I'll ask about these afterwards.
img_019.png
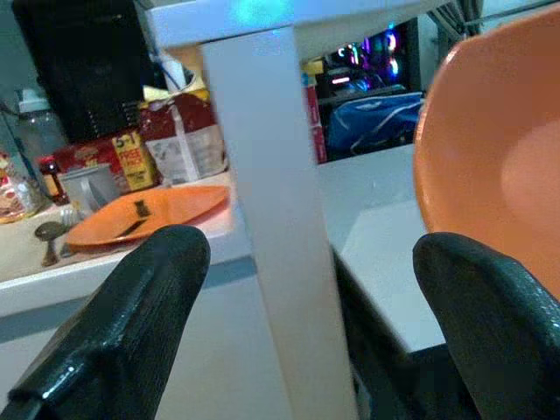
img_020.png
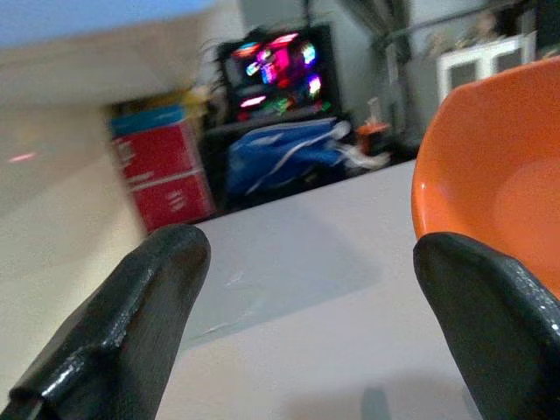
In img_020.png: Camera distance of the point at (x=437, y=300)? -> About 9.4 cm.
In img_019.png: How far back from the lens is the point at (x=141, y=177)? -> About 71.9 cm.
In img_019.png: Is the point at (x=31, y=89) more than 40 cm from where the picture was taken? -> Yes.
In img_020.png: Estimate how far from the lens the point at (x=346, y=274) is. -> About 43.4 cm.
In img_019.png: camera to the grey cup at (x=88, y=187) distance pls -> About 56.6 cm.
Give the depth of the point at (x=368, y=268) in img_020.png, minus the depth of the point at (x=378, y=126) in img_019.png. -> -56.8 cm.
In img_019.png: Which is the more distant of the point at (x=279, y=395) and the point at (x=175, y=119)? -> The point at (x=175, y=119).
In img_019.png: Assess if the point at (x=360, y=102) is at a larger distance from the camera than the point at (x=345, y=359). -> Yes.
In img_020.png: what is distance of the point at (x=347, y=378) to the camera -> About 28.6 cm.
